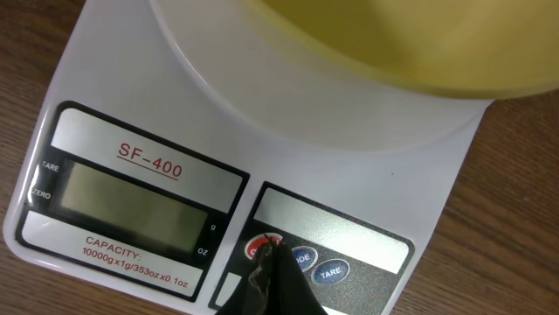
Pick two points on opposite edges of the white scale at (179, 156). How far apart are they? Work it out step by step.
Actual span ≈ 15.1 cm
Edges: (46, 97), (425, 247)
Span in the image = √((425 - 46)² + (247 - 97)²) = 408 px
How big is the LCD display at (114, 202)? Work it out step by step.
Actual span ≈ 5.2 cm
Edges: (59, 183), (200, 232)
Span in the image = √((200 - 59)² + (232 - 183)²) = 149 px
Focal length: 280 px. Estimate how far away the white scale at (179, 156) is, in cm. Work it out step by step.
Depth = focal length × actual span / span in the image = 280 × 15.1 / 408 = 10.4 cm
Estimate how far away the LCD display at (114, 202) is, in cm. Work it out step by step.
Depth = focal length × actual span / span in the image = 280 × 5.2 / 149 = 9.8 cm
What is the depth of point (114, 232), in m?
0.103
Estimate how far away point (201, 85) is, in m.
0.090
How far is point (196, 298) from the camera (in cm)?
11.0
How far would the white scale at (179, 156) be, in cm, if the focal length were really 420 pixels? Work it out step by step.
Depth = focal length × actual span / span in the image = 420 × 15.1 / 408 = 15.5 cm
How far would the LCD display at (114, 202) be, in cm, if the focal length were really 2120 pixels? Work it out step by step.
Depth = focal length × actual span / span in the image = 2120 × 5.2 / 149 = 74.0 cm
